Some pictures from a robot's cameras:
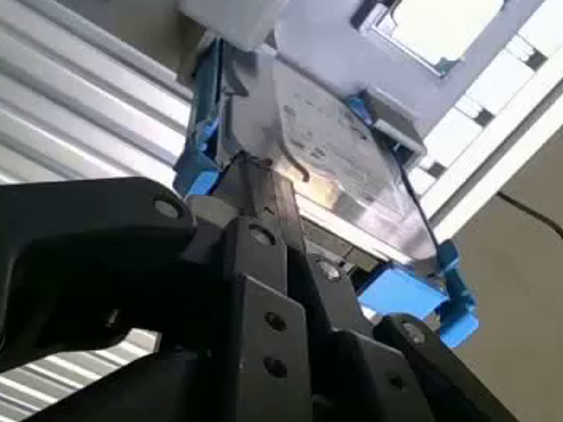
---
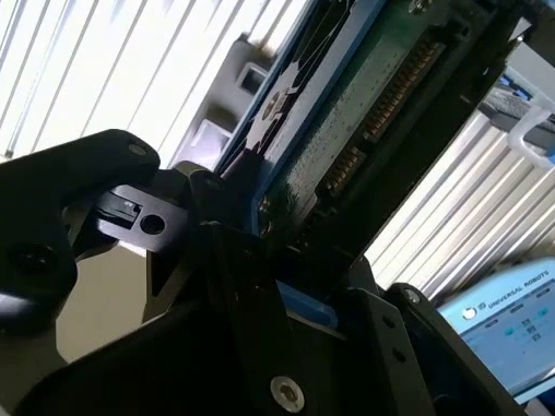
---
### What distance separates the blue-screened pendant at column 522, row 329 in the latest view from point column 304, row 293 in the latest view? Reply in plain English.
I get 57.8 centimeters.

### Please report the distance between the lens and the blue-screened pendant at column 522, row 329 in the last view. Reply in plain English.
Estimated at 57.8 centimeters.

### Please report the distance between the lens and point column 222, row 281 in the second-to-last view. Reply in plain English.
I'd estimate 10.6 centimeters.

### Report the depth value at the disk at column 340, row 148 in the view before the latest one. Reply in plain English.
The camera is 26.8 centimeters from the disk at column 340, row 148 in the view before the latest one.

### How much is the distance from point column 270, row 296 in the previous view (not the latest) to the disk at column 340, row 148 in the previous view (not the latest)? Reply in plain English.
They're about 17.4 centimeters apart.

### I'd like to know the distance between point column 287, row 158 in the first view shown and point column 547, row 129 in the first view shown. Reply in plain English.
The distance is about 21.4 centimeters.

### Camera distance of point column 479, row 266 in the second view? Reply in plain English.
56.4 centimeters from the camera.

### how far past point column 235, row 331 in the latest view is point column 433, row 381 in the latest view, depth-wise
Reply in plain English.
Point column 433, row 381 in the latest view is farther by 3.3 centimeters.

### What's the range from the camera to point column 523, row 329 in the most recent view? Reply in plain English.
The depth is 57.9 centimeters.

